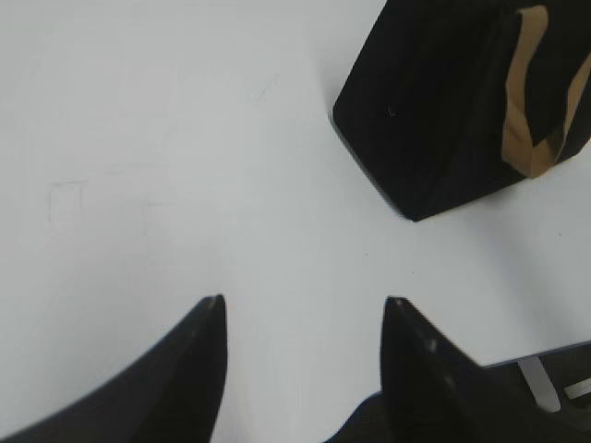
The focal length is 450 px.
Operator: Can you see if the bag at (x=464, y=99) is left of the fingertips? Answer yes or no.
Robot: No.
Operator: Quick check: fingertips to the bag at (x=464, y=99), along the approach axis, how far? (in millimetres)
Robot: 198
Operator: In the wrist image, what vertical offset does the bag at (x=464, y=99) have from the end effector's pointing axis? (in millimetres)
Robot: 36 up
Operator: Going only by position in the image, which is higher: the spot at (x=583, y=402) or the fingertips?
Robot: The fingertips.
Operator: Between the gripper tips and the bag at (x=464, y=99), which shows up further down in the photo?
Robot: The gripper tips.
